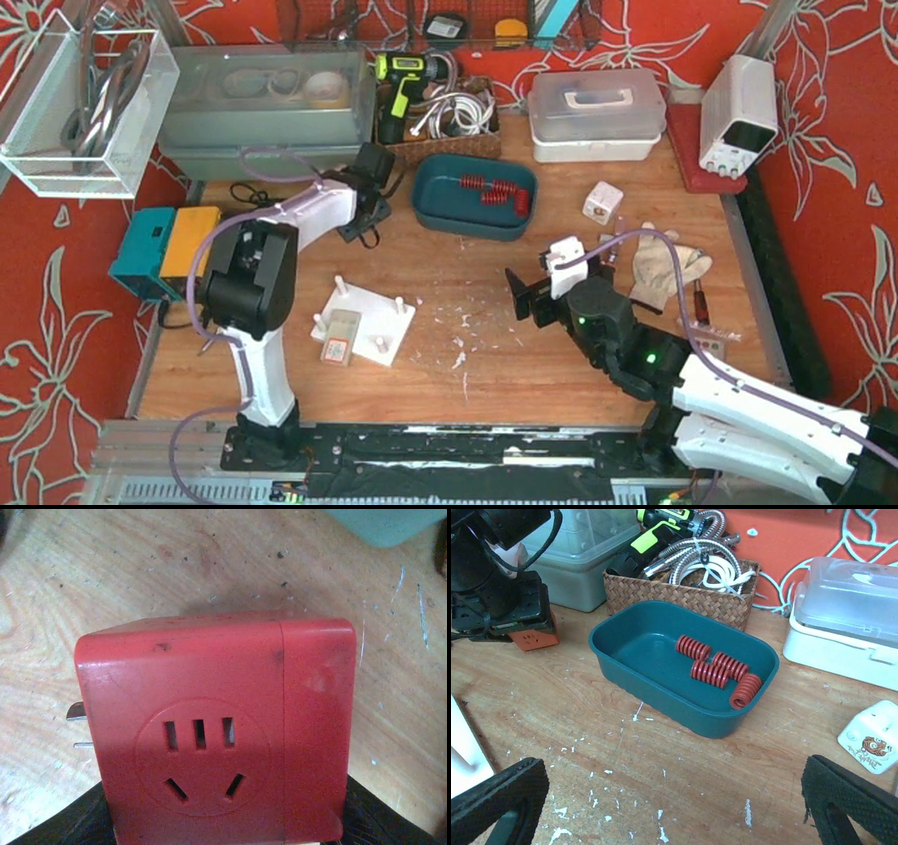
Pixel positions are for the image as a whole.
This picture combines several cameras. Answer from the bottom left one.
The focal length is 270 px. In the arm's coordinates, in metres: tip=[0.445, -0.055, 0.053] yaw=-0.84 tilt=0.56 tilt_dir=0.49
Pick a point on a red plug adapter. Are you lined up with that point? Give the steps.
Red plug adapter: at (209, 733)
Going straight down, the gripper lands at: (230, 776)
Gap right in the image ≈ -0.009 m
Gap up in the image ≈ 0.018 m
Image right, in the arm's axes = (cos(yaw), sin(yaw)) = (cos(-0.84), sin(-0.84)) = (0.667, -0.745)
Image up, in the arm's axes = (-sin(yaw), cos(yaw)) = (0.745, 0.667)
Move = gap right * image right + gap up * image up = -0.009 * (0.667, -0.745) + 0.018 * (0.745, 0.667) = (0.007, 0.019) m
Target = tip + move = (0.445, -0.055) + (0.007, 0.019) = (0.452, -0.036) m
Distance to move = sqrt(0.007^2 + 0.019^2) = 0.02025 m
Lined up (within 0.02 m)? 0.02025 >= 0.02, so no
